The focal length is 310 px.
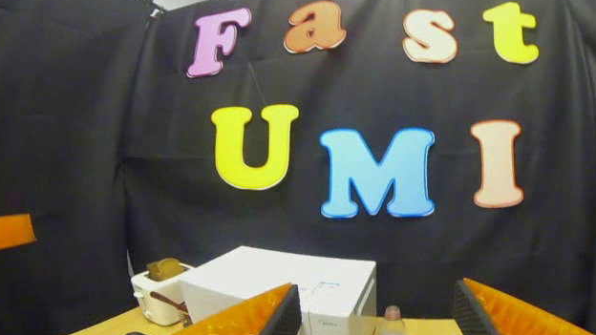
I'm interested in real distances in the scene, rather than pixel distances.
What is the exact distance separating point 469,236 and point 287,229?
1.801 feet

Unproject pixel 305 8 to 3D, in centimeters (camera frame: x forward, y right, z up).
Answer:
(97.5, -0.8, 65.3)

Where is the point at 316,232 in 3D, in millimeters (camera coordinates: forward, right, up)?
(911, 51, -224)

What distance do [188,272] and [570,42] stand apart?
1.387 meters

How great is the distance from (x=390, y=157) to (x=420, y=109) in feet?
0.617

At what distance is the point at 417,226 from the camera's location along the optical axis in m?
0.804

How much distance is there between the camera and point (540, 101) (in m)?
0.680

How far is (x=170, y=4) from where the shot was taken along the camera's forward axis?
1902 millimetres

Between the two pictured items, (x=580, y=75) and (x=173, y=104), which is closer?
(x=580, y=75)

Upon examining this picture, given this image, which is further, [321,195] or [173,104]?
[173,104]

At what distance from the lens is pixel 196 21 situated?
44.20 inches

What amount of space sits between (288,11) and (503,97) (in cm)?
82.2

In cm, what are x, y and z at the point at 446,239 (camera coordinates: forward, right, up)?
(76.8, 41.1, -23.7)

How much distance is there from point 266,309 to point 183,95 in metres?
1.129

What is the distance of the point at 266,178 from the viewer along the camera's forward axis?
3.164ft

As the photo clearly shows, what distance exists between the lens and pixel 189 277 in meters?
0.645

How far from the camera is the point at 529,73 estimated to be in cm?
69.8

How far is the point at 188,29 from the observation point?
3.699ft

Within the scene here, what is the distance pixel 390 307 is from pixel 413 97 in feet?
2.144

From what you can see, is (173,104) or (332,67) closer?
(332,67)

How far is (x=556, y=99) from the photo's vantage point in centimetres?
65.3
